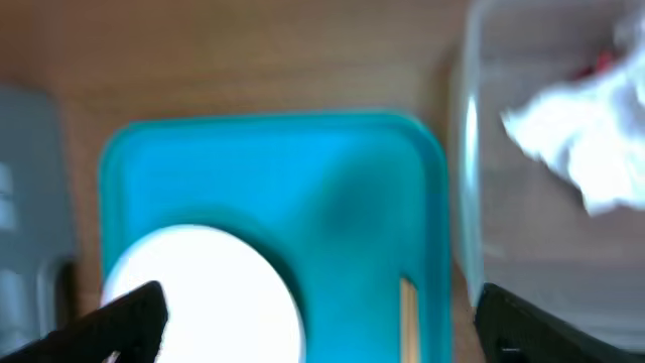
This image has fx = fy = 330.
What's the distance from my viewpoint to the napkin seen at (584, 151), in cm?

That's 22.8 cm.

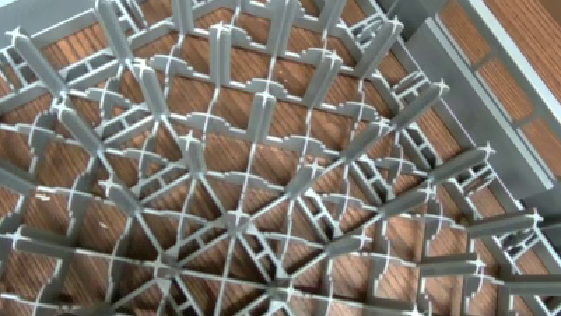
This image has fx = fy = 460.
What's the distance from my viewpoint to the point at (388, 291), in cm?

That's 34.6 cm.

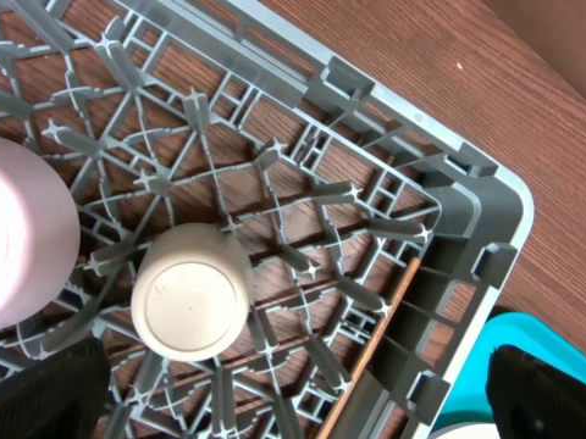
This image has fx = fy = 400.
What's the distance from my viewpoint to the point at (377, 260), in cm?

That's 32.8 cm.

